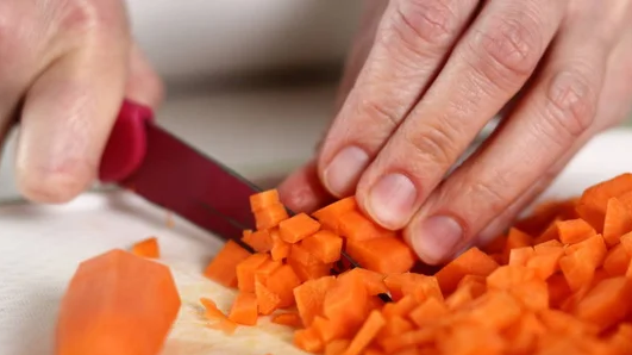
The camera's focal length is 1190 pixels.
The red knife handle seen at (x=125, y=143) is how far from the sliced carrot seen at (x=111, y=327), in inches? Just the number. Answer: 3.6
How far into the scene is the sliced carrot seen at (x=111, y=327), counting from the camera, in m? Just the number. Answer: 0.279
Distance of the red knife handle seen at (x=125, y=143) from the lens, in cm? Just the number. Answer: 35.6
